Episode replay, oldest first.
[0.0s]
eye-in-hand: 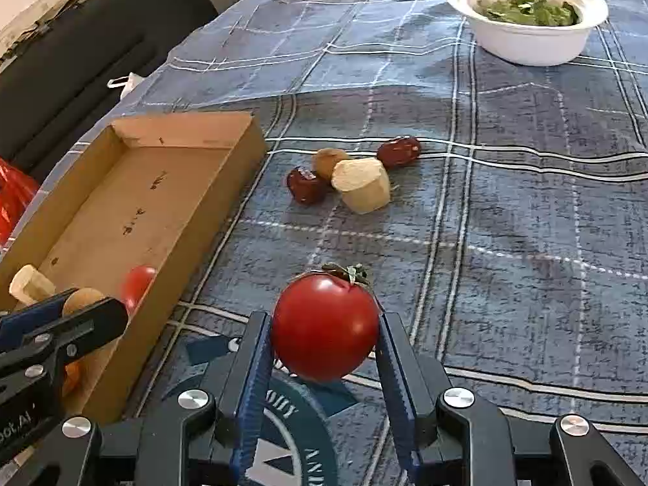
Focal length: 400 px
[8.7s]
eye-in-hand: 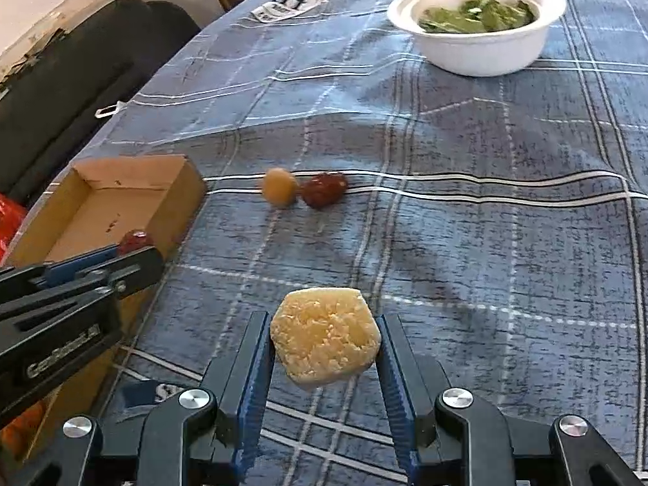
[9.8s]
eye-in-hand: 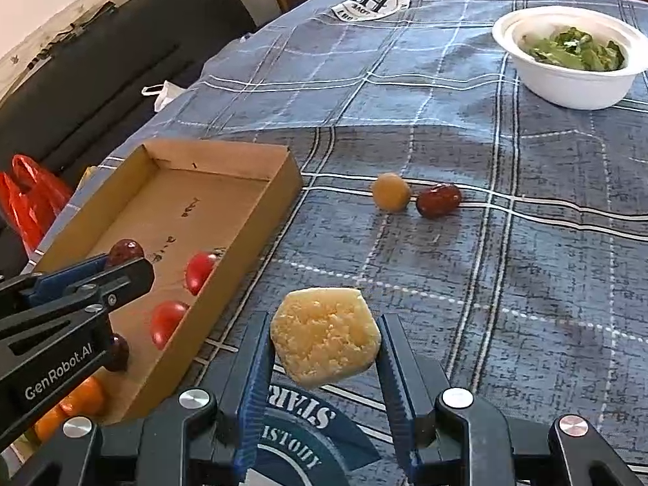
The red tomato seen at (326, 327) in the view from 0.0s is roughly 31mm across.
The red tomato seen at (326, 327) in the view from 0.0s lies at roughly 107mm from the camera.
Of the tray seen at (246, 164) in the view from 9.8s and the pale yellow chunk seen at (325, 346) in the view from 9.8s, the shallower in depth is the pale yellow chunk.
